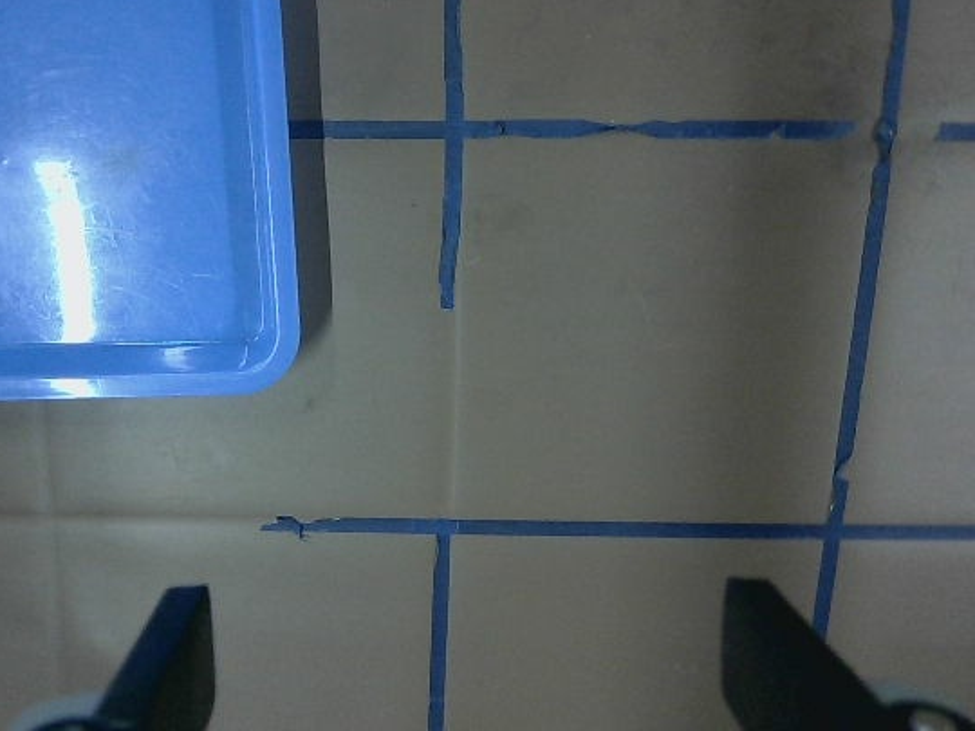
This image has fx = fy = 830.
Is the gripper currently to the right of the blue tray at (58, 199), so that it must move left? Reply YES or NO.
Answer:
YES
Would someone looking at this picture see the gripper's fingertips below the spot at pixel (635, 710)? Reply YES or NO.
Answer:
NO.
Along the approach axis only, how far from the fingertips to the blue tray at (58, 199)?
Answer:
The axial distance from the jaws to the blue tray at (58, 199) is 32.4 centimeters.
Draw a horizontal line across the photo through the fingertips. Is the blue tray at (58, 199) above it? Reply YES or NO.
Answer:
YES.
